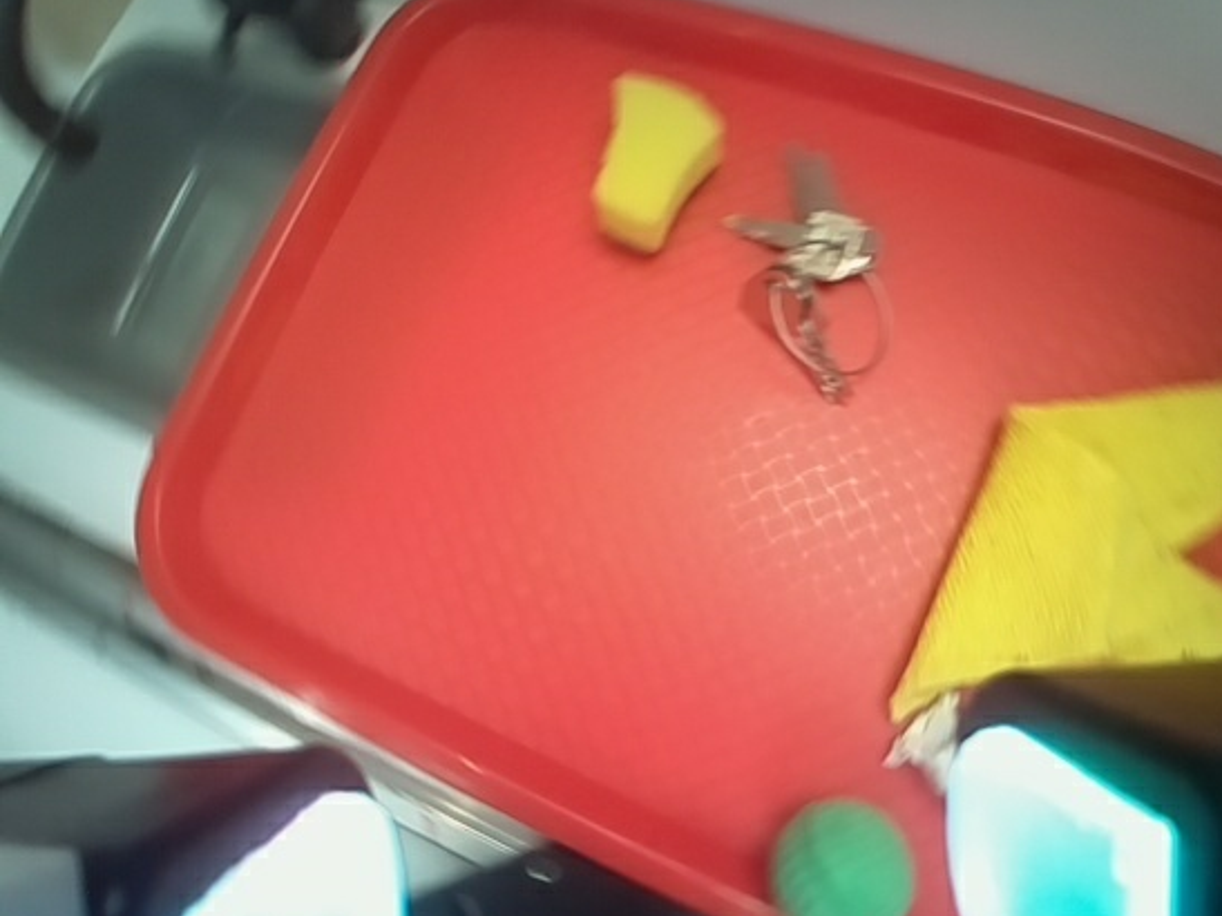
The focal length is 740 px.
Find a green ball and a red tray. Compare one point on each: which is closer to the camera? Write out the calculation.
Green ball: at (841, 856), depth ≈ 19.4 cm
Red tray: at (499, 488), depth ≈ 25.9 cm
Depths: 19.4 < 25.9
Closer: green ball
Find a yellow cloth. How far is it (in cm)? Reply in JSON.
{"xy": [1068, 573], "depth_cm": 21.3}
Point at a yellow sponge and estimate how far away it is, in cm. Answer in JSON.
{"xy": [666, 137], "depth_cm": 24.5}
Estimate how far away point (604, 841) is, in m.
0.224
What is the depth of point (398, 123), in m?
0.289
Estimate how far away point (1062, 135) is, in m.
0.250
